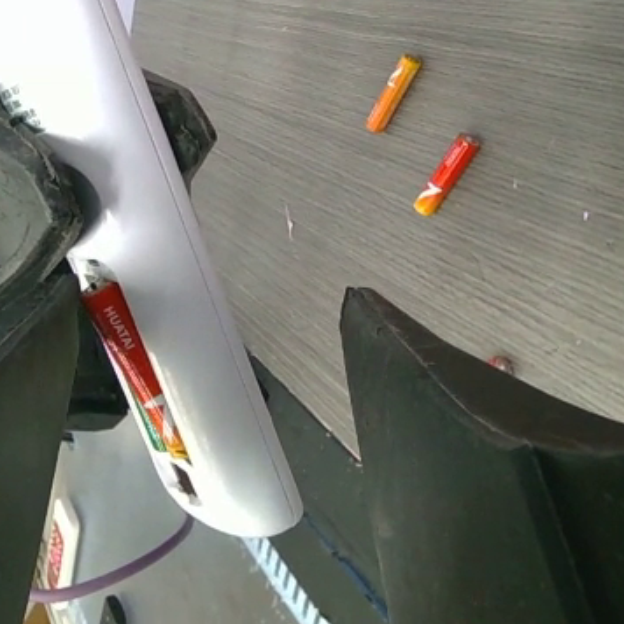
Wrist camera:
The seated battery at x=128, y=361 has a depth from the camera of 14.4cm.
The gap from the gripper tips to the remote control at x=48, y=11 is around 6.6cm.
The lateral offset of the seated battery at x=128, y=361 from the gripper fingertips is 1.7cm to the left.
